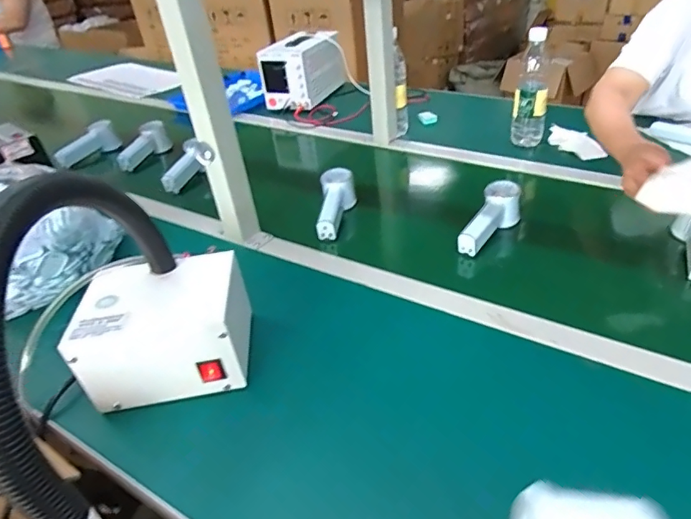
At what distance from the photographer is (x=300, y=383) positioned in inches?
22.36

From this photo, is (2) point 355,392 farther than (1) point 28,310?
No

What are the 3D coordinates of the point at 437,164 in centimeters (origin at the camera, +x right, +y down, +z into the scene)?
(22.1, -22.6, 115.0)

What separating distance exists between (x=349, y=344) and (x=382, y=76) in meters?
0.671

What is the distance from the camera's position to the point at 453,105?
1.421 meters

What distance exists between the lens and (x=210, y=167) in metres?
0.761

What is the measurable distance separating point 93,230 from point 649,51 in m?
1.058

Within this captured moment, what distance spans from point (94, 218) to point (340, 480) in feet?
1.739

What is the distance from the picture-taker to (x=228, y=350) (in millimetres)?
532

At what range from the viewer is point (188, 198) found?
3.514 feet

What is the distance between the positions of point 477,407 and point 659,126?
2.306 ft

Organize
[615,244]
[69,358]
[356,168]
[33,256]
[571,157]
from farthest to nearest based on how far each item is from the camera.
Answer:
1. [356,168]
2. [571,157]
3. [615,244]
4. [33,256]
5. [69,358]

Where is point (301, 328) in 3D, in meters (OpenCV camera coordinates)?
(-0.053, 0.085, 0.615)

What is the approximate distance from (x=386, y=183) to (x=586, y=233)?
46.6 centimetres

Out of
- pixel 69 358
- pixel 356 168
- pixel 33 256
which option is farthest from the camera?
pixel 356 168

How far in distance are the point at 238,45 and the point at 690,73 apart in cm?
200.3

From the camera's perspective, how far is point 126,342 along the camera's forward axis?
1.755 ft

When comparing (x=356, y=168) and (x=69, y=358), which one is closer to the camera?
(x=69, y=358)

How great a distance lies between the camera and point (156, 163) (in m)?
1.222

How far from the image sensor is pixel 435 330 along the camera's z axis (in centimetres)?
57.9

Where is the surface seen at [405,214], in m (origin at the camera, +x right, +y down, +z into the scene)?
(0.151, -0.112, 1.214)

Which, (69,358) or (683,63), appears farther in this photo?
(683,63)

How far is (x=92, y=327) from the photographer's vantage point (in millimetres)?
523
